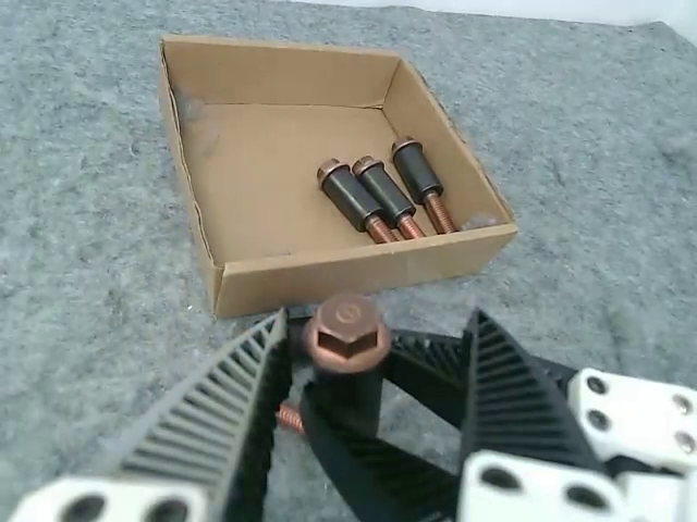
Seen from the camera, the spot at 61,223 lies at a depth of 227 mm.
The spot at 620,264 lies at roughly 313 mm from the camera.
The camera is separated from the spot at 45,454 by 169 mm.
